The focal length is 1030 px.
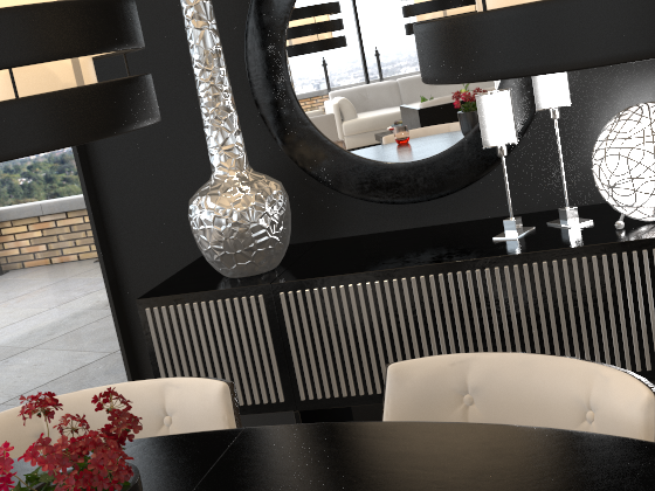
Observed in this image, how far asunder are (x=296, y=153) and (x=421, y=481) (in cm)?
224

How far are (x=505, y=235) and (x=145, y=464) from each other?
170cm

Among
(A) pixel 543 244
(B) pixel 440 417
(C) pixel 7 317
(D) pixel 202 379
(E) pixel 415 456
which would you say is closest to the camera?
(E) pixel 415 456

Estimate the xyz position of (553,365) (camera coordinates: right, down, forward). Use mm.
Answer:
(440, 233, 1998)

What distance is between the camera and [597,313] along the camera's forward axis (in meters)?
3.04

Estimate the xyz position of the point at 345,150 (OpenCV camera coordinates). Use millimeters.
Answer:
(66, -342, 3722)

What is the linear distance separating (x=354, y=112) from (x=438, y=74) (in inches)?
104

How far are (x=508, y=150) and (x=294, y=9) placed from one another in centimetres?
90

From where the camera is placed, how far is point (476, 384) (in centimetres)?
209

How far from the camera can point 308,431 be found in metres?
1.96

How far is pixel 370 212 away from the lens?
3772 millimetres

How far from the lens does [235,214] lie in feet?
10.9

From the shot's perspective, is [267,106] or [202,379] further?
[267,106]

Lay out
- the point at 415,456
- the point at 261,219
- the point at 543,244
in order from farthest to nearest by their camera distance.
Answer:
1. the point at 261,219
2. the point at 543,244
3. the point at 415,456

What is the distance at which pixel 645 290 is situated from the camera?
299 centimetres

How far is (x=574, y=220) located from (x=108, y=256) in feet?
5.98

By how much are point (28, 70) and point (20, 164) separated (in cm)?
297

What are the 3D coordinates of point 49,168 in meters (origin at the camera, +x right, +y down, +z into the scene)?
(-1.08, -0.30, 4.05)

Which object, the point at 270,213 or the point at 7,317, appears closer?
the point at 270,213

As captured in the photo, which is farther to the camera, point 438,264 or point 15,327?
point 15,327

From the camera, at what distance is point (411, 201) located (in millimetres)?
3698

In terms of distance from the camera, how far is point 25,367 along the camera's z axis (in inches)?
169

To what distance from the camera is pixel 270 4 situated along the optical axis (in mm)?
3656
